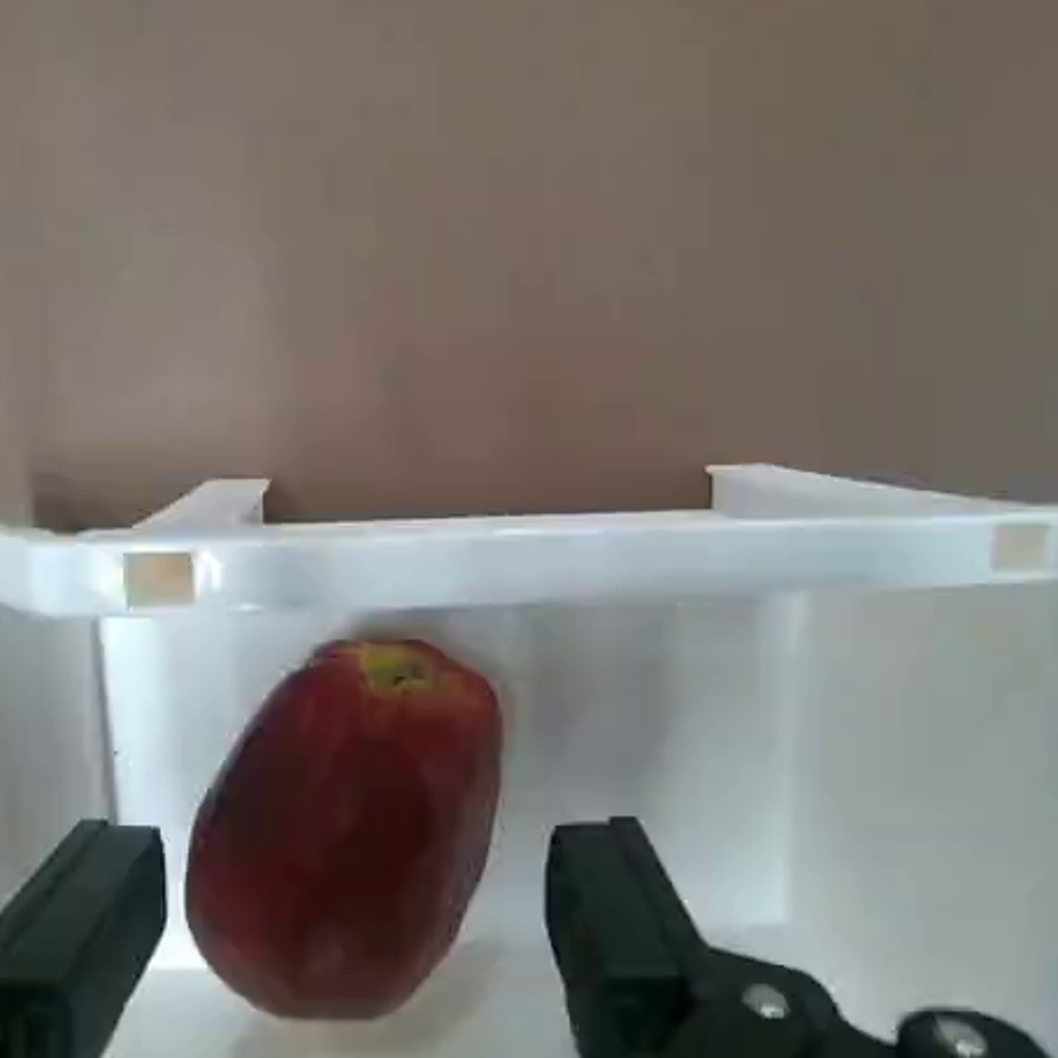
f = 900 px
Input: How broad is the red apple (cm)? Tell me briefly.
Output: The true width of the red apple is 6.5 cm.
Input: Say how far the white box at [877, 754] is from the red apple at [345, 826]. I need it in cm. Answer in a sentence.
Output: The distance from the white box to the red apple is 13.8 cm.
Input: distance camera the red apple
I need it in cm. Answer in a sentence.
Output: Relative to the camera, the red apple sits at a depth of 18.5 cm.
